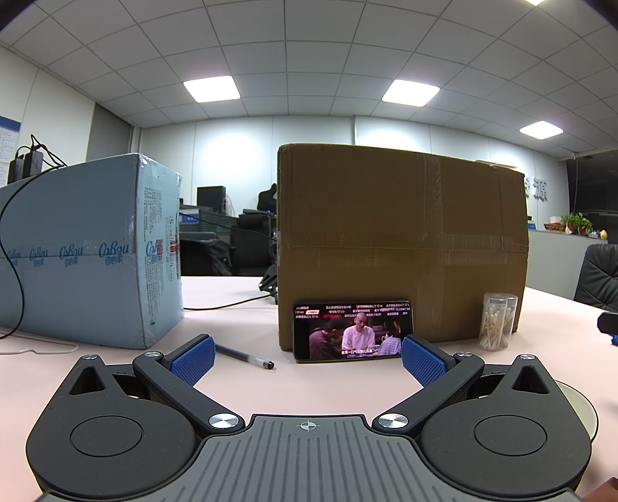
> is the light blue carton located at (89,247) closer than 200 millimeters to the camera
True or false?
False
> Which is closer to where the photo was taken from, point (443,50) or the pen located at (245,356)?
The pen located at (245,356)
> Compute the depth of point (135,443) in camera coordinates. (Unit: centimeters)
4.6 centimeters
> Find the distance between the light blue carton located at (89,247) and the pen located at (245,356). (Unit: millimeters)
277 millimeters
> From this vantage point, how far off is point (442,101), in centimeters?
304.8 centimeters
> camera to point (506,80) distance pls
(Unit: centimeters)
213.3 centimeters
